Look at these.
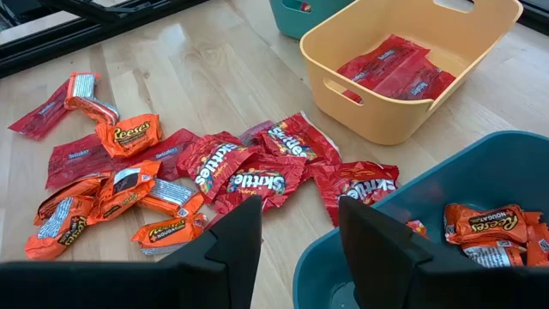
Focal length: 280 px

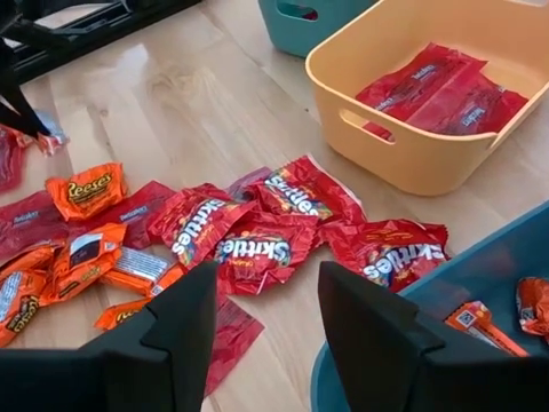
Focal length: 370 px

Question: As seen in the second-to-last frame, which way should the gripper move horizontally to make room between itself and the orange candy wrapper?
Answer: right

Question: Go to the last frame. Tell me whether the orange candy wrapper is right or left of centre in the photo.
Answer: left

